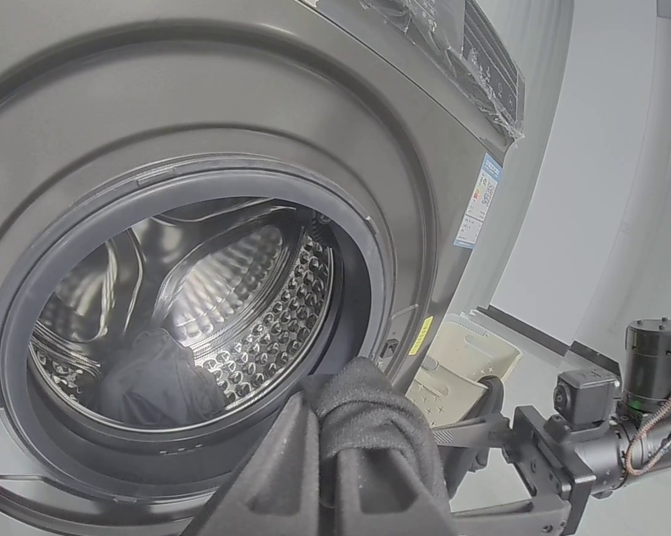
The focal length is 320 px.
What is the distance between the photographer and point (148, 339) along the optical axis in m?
0.421

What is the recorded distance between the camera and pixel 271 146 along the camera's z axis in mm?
176

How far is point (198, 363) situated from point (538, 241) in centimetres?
238.8

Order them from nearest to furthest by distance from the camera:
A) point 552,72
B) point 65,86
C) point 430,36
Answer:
point 65,86 → point 430,36 → point 552,72

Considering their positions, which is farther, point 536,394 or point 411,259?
point 536,394

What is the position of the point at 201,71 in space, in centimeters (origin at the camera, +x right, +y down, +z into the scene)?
(-6.6, -9.5, 13.0)

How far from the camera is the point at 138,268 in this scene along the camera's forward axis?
0.409m

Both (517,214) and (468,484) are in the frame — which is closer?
(468,484)

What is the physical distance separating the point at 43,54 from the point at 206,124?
0.084m

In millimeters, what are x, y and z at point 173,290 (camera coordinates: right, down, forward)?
(-247, 39, 458)

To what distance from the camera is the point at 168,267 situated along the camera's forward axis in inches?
17.27

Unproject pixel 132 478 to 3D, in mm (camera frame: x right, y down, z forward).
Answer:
(-173, 191, 225)

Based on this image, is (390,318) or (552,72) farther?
(552,72)

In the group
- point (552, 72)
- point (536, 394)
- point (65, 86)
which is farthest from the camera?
point (552, 72)

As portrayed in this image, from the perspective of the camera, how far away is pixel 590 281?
190.1 cm

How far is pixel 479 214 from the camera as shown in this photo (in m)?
0.364

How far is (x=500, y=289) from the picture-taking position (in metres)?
2.308

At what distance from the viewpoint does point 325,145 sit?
197mm

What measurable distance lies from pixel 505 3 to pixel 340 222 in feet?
5.421

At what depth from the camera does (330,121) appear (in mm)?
190

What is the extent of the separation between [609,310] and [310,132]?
2.672m

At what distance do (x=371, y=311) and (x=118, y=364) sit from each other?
1.115ft

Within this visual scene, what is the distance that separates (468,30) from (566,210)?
2.329 meters
